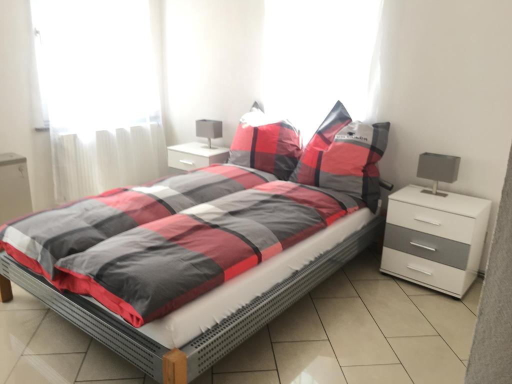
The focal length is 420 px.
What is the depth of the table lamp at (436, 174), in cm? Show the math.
Edges: (416, 172), (458, 172)
Actual size: about 25.2 cm
Apparent size = 458 - 416 = 42 px
Depth = focal length * actual size / apparent size = 420 * 25.2 / 42 = 252.0 cm
